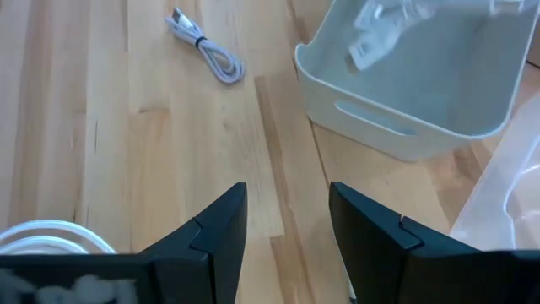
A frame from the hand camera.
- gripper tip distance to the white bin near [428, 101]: 0.208 meters
